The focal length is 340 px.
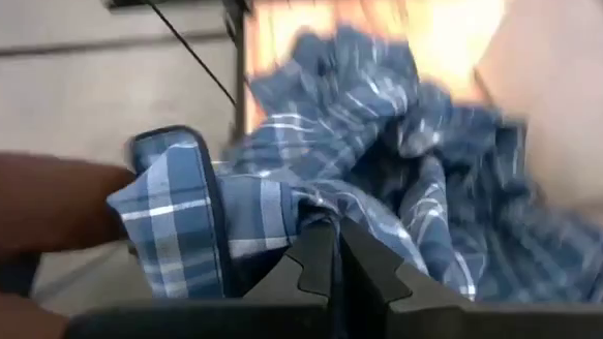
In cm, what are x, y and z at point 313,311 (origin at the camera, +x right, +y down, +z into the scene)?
(0.1, 1.5, 3.5)

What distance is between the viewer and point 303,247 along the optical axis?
0.079 m

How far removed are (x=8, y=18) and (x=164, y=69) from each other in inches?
43.83

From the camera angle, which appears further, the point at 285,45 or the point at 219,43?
the point at 219,43

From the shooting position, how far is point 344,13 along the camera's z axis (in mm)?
657

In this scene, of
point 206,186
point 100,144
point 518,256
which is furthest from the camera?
point 100,144

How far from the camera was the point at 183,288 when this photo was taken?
99 mm

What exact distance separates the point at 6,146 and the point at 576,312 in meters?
1.881

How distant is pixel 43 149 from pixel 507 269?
168.3 centimetres

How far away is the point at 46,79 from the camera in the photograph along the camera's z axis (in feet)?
5.288

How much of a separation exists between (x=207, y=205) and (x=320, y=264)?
0.146 ft

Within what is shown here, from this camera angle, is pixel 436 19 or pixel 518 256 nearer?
pixel 518 256

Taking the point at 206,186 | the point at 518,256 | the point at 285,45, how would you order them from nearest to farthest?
the point at 206,186 → the point at 518,256 → the point at 285,45

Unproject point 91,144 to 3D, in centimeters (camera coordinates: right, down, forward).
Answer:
(-88.2, -10.6, 140.0)

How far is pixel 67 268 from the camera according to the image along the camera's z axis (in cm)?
104.4

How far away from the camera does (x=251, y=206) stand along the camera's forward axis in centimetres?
10.7

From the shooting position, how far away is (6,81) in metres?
1.618

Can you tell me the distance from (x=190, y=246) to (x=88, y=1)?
2.414 metres

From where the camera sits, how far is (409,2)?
2.180 ft

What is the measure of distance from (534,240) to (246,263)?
309mm

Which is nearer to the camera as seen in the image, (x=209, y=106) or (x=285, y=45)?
(x=285, y=45)

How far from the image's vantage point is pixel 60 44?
1.739 m

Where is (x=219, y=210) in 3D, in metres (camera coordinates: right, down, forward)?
(-0.025, 0.012, 0.102)
